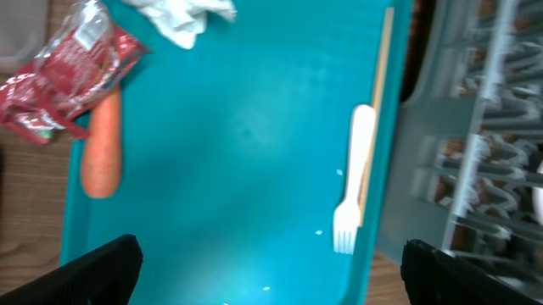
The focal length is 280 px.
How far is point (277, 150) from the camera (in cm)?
28.6
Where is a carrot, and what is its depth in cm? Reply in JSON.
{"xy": [103, 162], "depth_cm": 23.5}
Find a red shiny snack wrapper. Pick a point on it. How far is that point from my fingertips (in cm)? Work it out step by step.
Where the fingertips would meet: pixel (269, 250), depth ≈ 9.5 cm
Red shiny snack wrapper: pixel (91, 53), depth ≈ 21.3 cm
Ahead = object depth - fingertip depth = 21.3 - 9.5 = 11.8 cm
Right of the fingertips ≈ -14.0 cm
Down from the fingertips ≈ -11.1 cm
Straight-line distance = √(ahead² + right² + down²) = √(11.8² + (-14.0)² + (-11.1)²) = 21.4 cm
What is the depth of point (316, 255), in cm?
30.2
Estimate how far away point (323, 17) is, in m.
0.286
